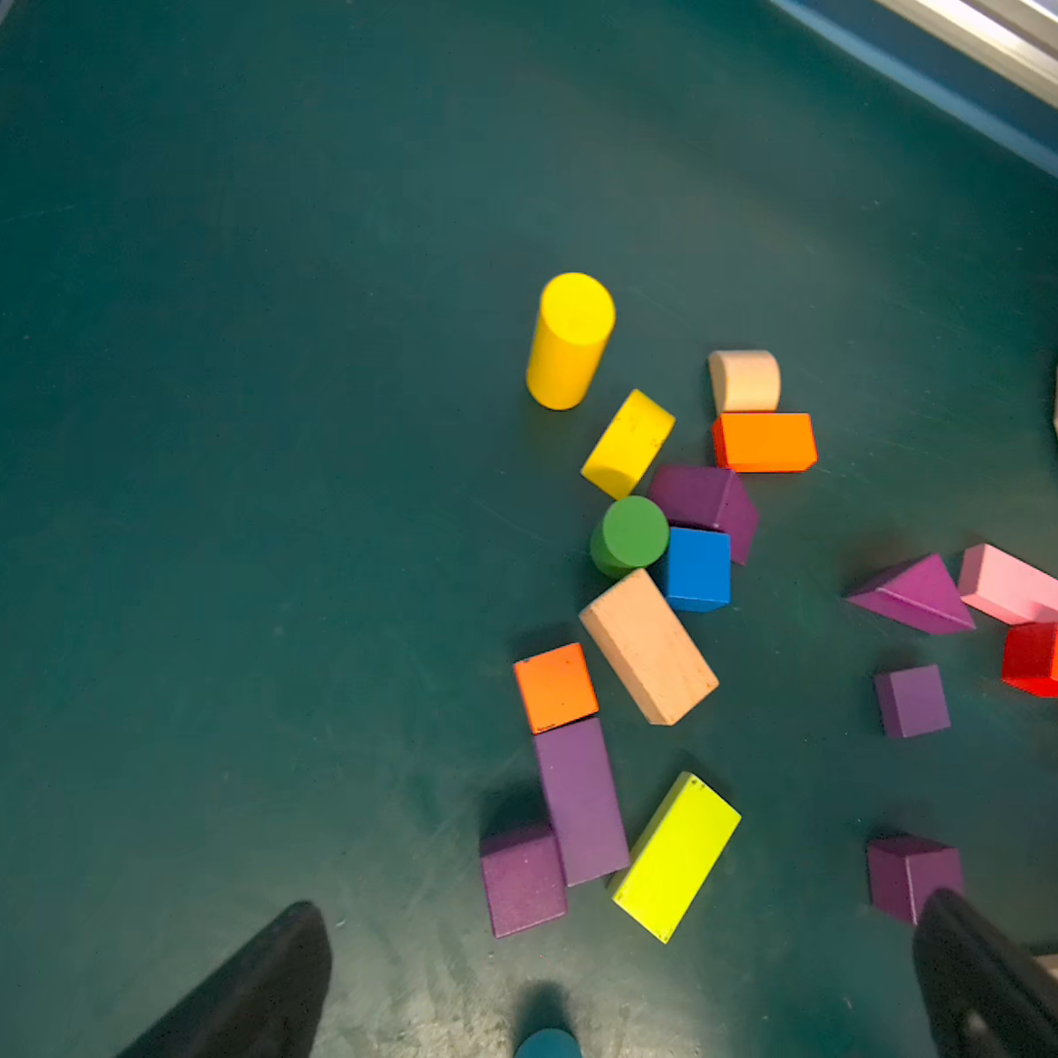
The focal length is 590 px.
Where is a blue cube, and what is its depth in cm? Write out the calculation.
Pixel: (698, 568)
Edges: (663, 569), (730, 569)
Apparent span = 730 - 663 = 67 px
Physical span ≈ 3.0 cm
Distance = focal length * physical span / apparent span = 590 * 3.0 / 67 = 26.4 cm
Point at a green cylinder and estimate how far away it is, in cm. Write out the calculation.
Pixel: (629, 534)
Edges: (604, 515), (653, 563)
Apparent span = sqrt((653 - 604)^2 + (563 - 515)^2) = 69 px
Physical span ≈ 2.9 cm
Distance = focal length * physical span / apparent span = 590 * 2.9 / 69 = 24.8 cm
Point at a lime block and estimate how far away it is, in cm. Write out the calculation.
Pixel: (674, 858)
Edges: (641, 835), (707, 876)
Apparent span = sqrt((707 - 641)^2 + (876 - 835)^2) = 78 px
Physical span ≈ 3.4 cm
Distance = focal length * physical span / apparent span = 590 * 3.4 / 78 = 25.7 cm
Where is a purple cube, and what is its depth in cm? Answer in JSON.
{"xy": [521, 879], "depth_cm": 22.6}
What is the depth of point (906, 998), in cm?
28.4
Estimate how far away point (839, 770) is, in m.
0.294
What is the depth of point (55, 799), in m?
0.220
